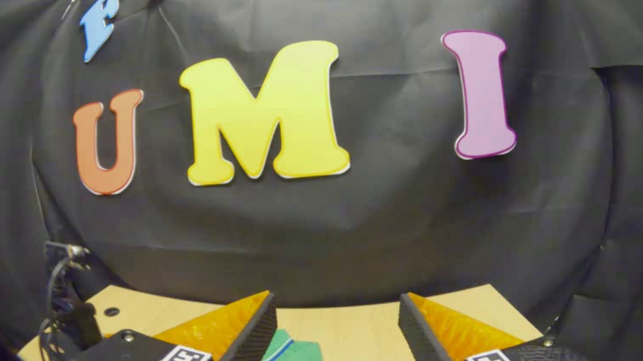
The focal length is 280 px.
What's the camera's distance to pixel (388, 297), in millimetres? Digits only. 560
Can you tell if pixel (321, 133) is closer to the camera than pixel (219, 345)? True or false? False
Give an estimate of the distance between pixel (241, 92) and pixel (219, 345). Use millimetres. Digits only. 533
